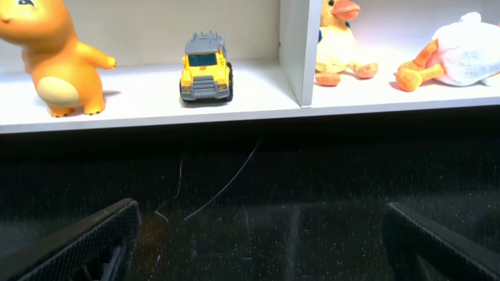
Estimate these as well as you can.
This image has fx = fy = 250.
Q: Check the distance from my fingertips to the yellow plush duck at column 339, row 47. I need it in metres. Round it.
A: 0.34m
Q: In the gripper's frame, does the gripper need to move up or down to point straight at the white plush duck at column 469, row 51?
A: up
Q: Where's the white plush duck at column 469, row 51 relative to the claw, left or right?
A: right
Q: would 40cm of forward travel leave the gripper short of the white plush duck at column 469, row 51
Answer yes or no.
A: no
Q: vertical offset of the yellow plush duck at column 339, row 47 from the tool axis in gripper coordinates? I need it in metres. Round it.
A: up: 0.03m
